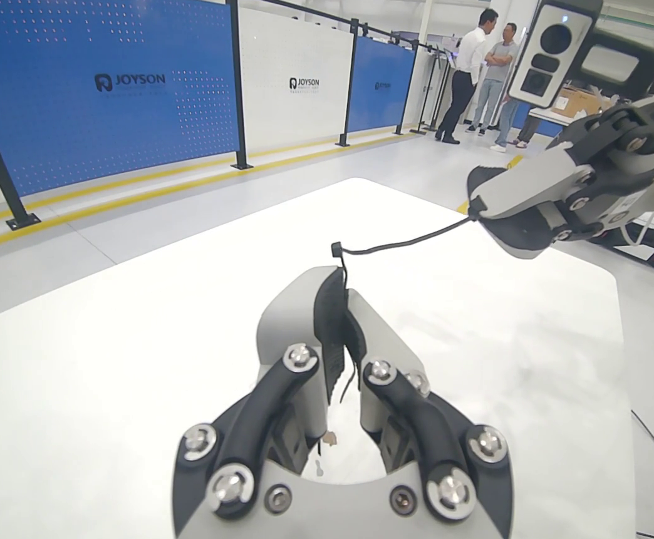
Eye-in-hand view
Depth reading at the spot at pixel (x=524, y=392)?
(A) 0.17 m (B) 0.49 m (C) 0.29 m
C
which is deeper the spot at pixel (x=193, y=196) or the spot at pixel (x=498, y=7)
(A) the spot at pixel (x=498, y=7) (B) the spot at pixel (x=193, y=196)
A
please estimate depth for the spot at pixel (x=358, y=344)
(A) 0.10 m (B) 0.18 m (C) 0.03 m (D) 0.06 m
A
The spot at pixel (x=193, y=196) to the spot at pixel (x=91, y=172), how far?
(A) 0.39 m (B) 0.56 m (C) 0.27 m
B
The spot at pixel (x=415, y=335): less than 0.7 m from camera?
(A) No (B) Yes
B
